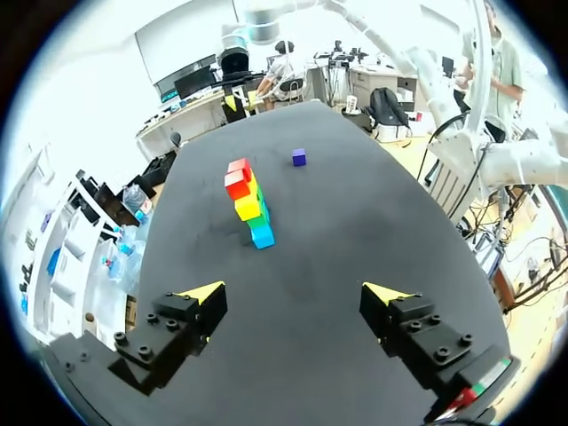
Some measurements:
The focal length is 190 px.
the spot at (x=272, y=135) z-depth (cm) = 58
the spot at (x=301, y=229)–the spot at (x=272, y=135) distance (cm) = 40
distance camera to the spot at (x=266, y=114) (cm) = 73
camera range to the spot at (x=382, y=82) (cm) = 144
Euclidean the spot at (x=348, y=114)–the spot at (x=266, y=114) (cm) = 143
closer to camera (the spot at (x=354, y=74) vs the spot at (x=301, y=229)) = spot at (x=301, y=229)
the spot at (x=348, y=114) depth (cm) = 177
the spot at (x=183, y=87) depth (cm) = 195
